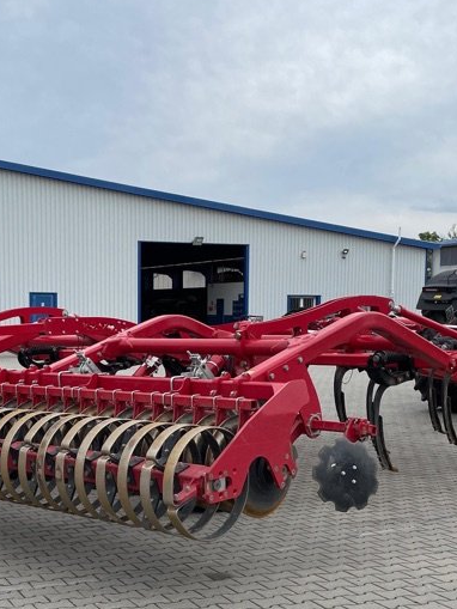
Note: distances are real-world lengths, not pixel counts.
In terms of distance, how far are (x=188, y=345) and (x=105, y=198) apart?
59.6 feet

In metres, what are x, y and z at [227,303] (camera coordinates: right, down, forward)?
(-0.03, -0.01, 27.79)

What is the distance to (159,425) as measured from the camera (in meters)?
4.21

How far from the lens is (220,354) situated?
6226 millimetres

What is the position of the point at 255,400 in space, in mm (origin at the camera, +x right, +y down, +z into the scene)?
(123, 442, 4317)

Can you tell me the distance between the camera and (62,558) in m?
4.69

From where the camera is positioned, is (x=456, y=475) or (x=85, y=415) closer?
(x=85, y=415)

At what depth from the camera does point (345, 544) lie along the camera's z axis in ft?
17.0

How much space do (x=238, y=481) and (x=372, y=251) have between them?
79.7 feet

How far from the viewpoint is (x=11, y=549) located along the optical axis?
4.83 meters

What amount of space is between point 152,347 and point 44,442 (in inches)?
68.3

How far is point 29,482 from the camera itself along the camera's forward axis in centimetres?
446

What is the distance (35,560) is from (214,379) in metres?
1.31

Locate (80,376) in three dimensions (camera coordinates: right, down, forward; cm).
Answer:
(-83, 40, 519)

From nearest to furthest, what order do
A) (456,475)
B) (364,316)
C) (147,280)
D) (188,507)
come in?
(188,507) < (364,316) < (456,475) < (147,280)

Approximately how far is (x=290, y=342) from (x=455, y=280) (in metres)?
5.29

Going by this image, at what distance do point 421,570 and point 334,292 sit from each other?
22.6m

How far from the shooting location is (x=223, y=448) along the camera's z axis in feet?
13.2

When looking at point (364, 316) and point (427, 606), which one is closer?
point (427, 606)

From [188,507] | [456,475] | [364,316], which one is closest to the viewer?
[188,507]

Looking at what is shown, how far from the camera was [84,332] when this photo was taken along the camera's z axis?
7596 mm

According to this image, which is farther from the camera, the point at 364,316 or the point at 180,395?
the point at 364,316

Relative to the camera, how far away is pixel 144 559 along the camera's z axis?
185 inches
